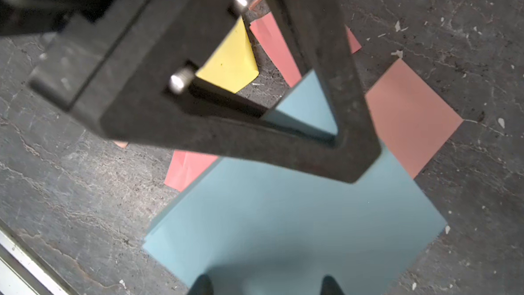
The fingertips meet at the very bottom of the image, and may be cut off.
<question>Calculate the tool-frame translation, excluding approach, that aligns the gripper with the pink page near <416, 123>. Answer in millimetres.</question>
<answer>It's 131 millimetres to the right and 36 millimetres down in the gripper's frame.</answer>
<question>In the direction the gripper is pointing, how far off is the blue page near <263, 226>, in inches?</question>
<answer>Close to 0.5 inches.</answer>
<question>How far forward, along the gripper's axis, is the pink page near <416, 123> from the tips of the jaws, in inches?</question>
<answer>Approx. 7.0 inches.</answer>
